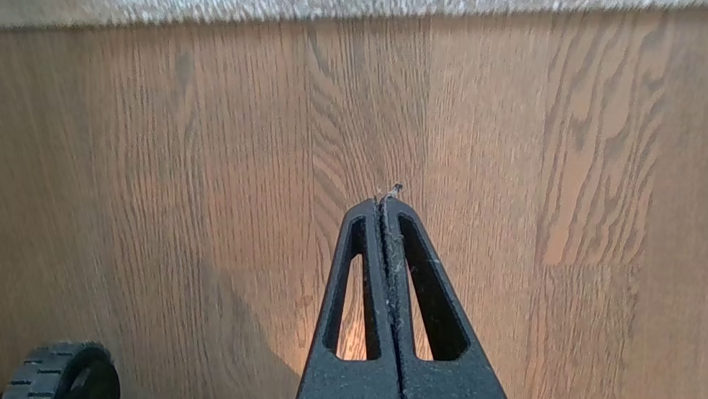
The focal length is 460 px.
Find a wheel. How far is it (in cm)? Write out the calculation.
Pixel: (67, 379)
Endpoints: (12, 377), (118, 378)
Apparent size = √((118 − 12)² + (378 − 377)²) = 106 px
Actual size ≈ 10.8 cm
Depth = focal length × actual size / apparent size = 460 × 10.8 / 106 = 46.9 cm
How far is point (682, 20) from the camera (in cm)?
45.7
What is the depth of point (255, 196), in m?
0.516
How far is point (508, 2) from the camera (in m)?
0.452
